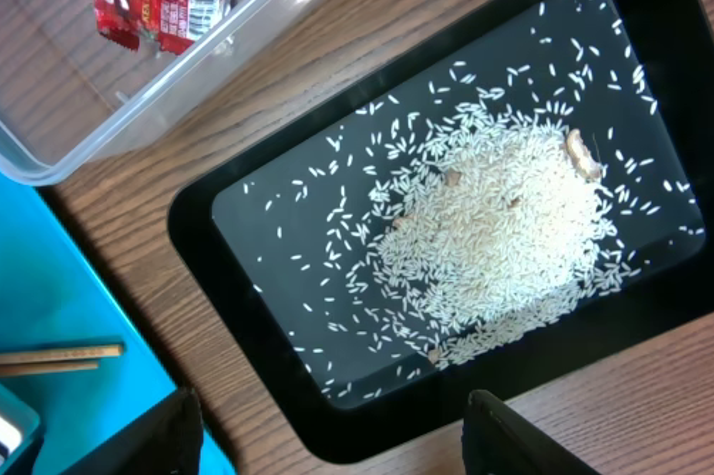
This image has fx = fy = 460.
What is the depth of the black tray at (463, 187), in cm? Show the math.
Real size ≈ 19.4 cm
Edge pixels: (407, 54), (546, 381)
Size in the image = √((546 − 407)² + (381 − 54)²) = 355 px
Depth = focal length × real size ÷ size in the image = 460 × 19.4 ÷ 355 = 25.1 cm
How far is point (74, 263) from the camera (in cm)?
30.2
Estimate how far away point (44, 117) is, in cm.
28.1
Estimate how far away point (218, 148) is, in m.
0.277
